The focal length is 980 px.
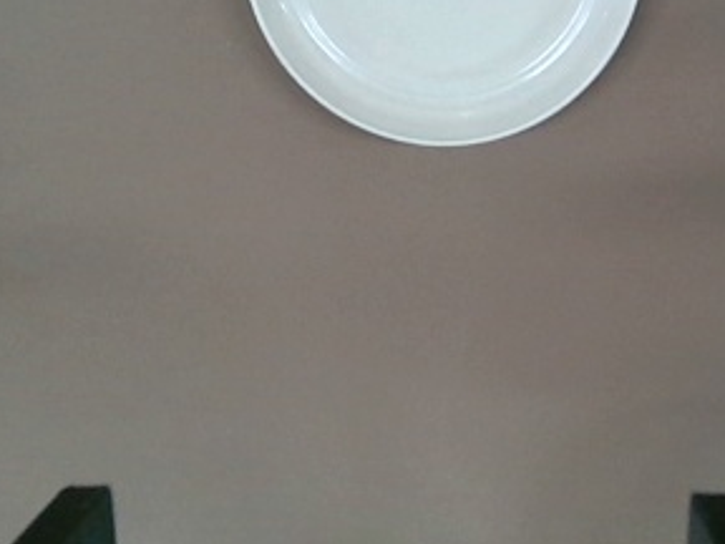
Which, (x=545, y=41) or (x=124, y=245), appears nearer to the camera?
(x=545, y=41)

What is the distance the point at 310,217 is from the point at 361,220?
0.093 feet

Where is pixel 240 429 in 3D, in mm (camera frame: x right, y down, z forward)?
(-73, 95, 626)

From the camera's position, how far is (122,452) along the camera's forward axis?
63.9cm

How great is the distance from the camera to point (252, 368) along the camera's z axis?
1.988 feet

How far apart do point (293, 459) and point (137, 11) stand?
0.289m

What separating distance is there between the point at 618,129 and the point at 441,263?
12.7 centimetres

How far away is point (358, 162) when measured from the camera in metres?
0.542

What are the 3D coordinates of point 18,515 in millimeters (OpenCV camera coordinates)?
(-216, 152, 667)

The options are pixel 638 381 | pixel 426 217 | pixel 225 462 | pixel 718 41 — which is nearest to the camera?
pixel 718 41

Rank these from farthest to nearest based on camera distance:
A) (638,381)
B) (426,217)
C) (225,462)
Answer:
(225,462) → (638,381) → (426,217)

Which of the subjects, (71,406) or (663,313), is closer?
(663,313)

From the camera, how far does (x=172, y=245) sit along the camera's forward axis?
57.3cm

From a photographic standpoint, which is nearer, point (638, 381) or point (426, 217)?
point (426, 217)

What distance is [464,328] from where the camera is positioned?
584 mm

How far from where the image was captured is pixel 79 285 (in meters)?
0.589

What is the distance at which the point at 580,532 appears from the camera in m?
0.644

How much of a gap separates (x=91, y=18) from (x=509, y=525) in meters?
0.401

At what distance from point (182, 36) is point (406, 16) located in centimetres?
11.9

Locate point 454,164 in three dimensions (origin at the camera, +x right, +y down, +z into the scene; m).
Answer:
(0.051, -0.060, 0.538)

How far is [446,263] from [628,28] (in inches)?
6.62

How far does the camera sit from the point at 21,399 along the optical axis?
0.627 meters

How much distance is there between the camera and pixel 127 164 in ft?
1.813
